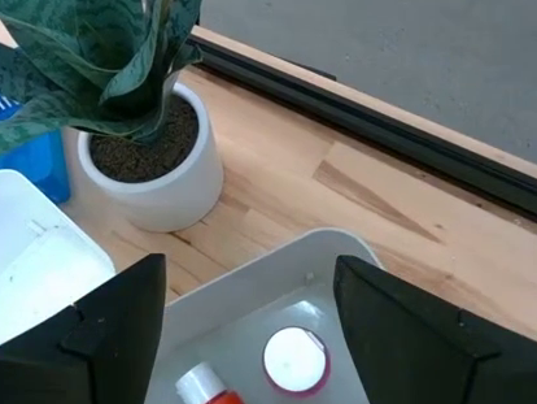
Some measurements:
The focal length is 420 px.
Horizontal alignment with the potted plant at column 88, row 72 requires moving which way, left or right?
Left
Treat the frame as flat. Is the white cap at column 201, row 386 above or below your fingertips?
Below
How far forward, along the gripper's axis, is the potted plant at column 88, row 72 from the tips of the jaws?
0.117 metres
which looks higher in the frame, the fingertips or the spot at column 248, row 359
The fingertips
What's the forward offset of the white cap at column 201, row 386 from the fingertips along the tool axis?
0.104 metres
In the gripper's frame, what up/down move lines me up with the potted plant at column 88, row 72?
Up: 0.042 metres
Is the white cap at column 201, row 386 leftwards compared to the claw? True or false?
True
